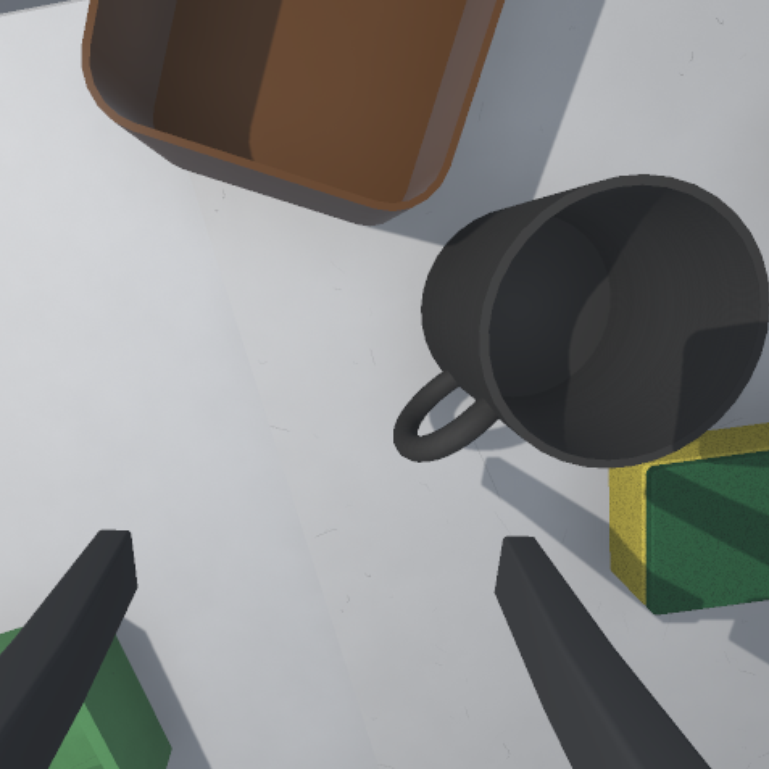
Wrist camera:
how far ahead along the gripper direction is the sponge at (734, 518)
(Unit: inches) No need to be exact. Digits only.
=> 5
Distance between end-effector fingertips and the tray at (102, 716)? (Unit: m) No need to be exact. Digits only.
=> 0.23
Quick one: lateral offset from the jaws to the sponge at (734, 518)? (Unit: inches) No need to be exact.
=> right 7
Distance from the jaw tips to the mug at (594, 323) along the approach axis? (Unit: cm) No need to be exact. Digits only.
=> 17
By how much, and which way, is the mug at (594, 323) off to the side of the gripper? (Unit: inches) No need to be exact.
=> right 5
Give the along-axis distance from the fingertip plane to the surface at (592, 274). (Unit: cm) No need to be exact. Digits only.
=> 17
